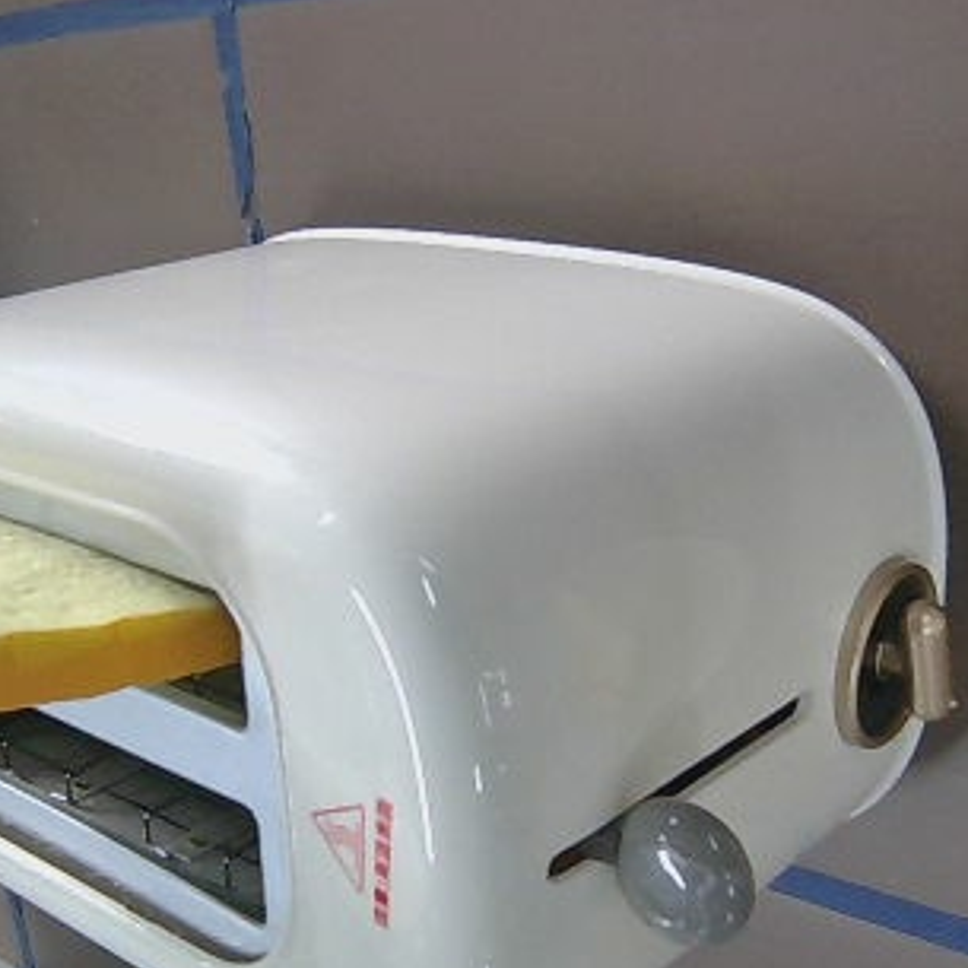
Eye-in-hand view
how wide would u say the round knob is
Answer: about 0.022m
